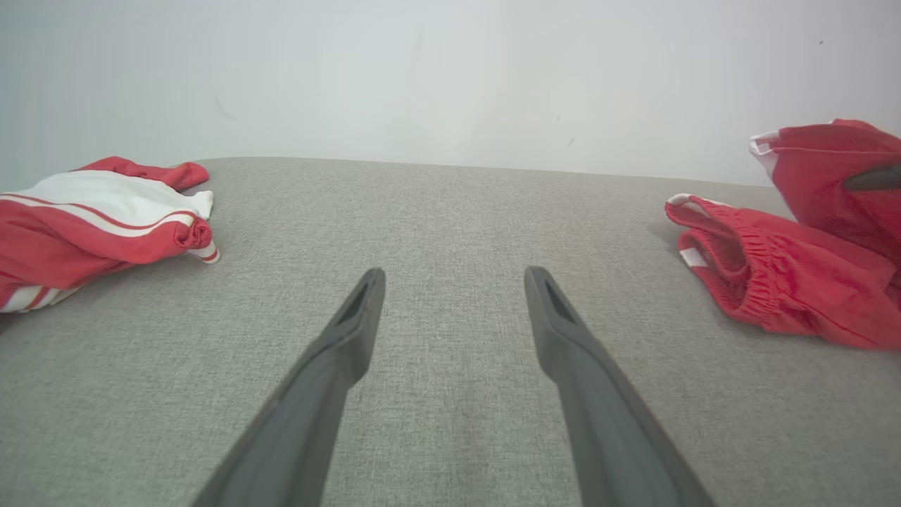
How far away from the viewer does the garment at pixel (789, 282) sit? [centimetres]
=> About 21.2 cm
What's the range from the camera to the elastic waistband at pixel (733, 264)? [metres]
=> About 0.239 m
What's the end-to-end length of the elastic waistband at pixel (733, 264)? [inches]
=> About 4.3 in
